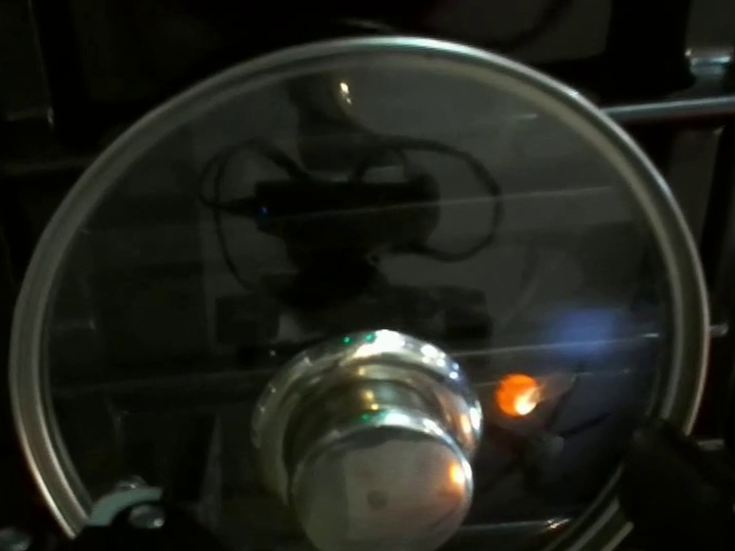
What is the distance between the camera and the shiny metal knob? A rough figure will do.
~17 cm
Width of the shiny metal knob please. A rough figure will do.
~5 cm
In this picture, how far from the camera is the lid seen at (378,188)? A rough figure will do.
~20 cm
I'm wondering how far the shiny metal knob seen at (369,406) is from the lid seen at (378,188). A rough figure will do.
~6 cm
